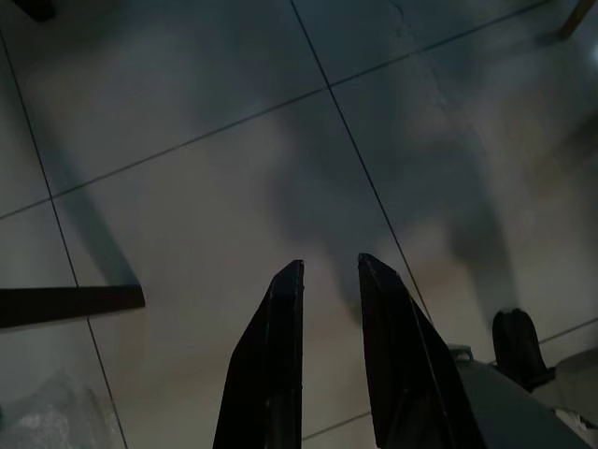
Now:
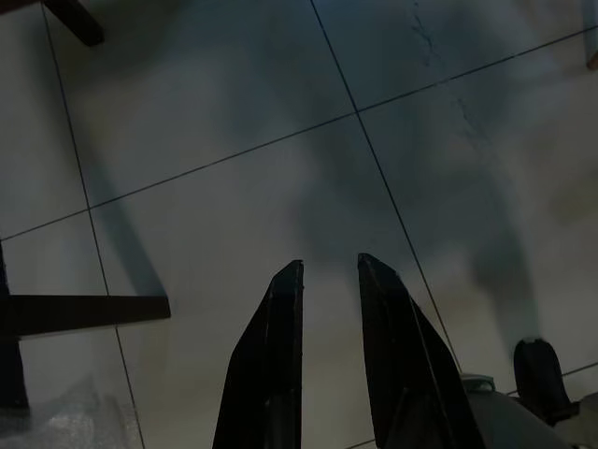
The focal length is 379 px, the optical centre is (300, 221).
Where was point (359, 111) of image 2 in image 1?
[331, 86]
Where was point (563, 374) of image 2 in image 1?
[540, 342]
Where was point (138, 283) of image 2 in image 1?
[109, 273]
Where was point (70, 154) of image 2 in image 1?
[27, 140]
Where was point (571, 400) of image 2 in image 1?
[547, 366]
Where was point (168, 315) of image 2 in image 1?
[143, 304]
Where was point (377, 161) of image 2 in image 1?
[351, 136]
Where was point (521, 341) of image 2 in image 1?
[499, 312]
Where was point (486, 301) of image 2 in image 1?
[464, 274]
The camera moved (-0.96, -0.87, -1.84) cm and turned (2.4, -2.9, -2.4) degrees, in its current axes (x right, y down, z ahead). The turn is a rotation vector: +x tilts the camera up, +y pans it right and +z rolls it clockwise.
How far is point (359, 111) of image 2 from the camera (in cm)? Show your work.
Same point in image 1: (331, 86)
Lens distortion: small
Without the rotation = (331, 86) rotated by (-2.4, 2.9, 2.4) degrees = (355, 105)
Parallax in y = 105 - 111 = -6 px, too small to triangulate
Depth ~ 76.5 cm
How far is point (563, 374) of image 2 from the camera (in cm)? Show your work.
Same point in image 1: (540, 342)
Lens distortion: small
Without the rotation = (540, 342) rotated by (-2.4, 2.9, 2.4) degrees = (566, 375)
Parallax in x = 566 - 563 = 3 px, too small to triangulate
Depth ~ 63.3 cm
